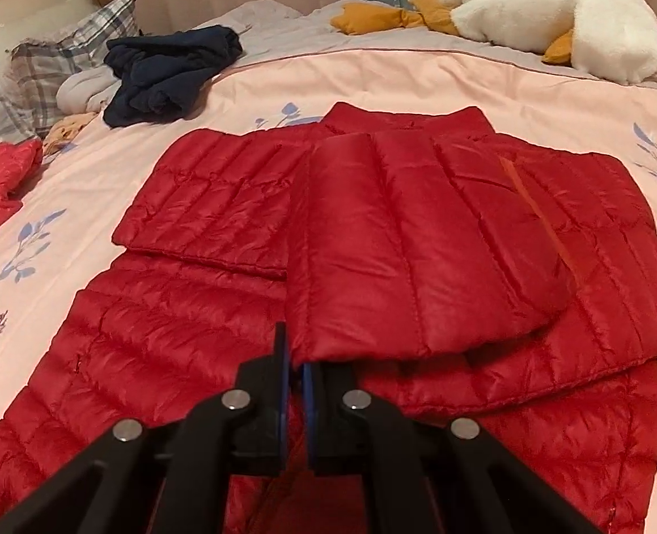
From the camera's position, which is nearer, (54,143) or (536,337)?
(536,337)

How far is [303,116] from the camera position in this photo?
0.478 metres

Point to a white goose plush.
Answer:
[554, 12]

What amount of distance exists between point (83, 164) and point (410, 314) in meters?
0.641

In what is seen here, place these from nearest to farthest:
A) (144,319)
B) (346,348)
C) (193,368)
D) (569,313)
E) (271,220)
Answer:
(346,348), (569,313), (193,368), (144,319), (271,220)

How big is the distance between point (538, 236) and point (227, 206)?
22.6 cm

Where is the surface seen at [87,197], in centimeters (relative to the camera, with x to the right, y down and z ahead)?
(-35.3, -9.8, 41.6)

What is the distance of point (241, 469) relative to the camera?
0.069 meters

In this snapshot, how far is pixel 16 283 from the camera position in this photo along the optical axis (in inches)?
11.47

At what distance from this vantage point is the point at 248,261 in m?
0.224

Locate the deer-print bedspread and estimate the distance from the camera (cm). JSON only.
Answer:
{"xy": [492, 81], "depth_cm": 41.9}

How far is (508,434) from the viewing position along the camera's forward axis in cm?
12.9

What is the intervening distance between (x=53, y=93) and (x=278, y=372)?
1098 millimetres

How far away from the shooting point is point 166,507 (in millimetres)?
46

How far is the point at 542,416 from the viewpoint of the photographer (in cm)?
13.0

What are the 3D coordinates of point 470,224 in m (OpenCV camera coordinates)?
(0.061, -0.017, 0.139)

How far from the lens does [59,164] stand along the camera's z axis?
52.6cm

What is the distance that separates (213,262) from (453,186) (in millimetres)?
162

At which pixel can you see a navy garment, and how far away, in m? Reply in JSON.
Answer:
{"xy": [172, 68], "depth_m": 0.522}

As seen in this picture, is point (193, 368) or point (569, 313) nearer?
point (569, 313)
